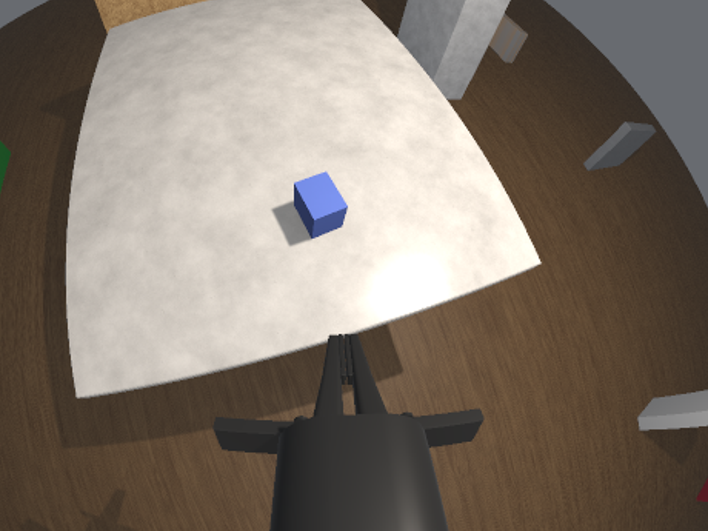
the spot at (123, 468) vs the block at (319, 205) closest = the block at (319, 205)
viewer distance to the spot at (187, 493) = 0.77 meters
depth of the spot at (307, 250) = 0.44 meters
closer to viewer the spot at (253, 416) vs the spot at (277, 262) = the spot at (277, 262)
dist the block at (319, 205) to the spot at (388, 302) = 0.16 meters
